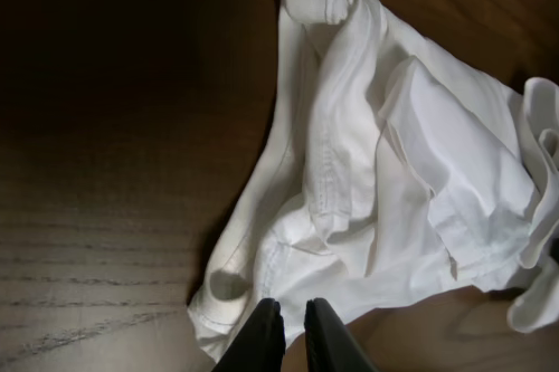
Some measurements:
Current distance from fingertips to the garment located at (404, 164)? Reply in plain English. Answer: Around 12cm, I'd say.
